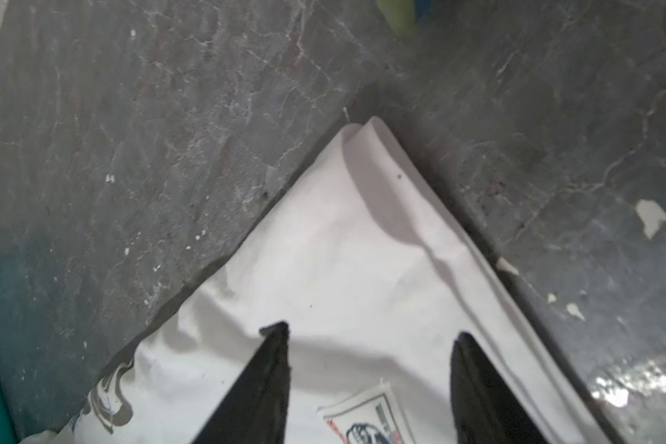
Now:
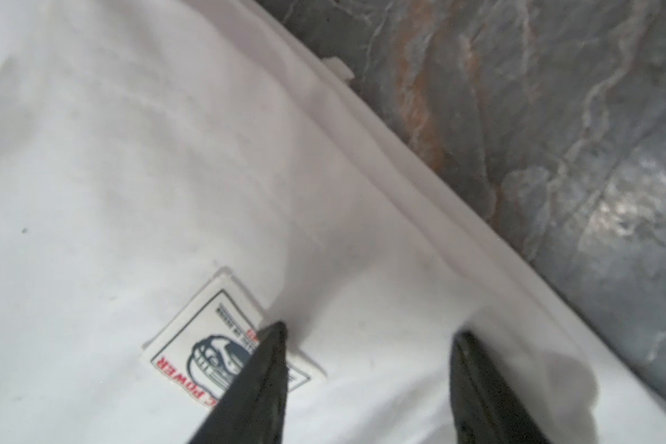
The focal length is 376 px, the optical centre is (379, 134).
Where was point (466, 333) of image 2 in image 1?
moved
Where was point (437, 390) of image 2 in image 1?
out of view
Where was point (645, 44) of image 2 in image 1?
out of view
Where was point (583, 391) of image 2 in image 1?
out of view
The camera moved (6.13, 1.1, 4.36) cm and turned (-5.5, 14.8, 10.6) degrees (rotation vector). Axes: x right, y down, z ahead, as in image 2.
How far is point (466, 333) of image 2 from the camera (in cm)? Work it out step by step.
In image 1: it moved, so can't triangulate
Depth ≈ 8.9 cm
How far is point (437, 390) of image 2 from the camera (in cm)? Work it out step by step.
In image 1: out of view, so can't triangulate
Depth ≈ 9.4 cm
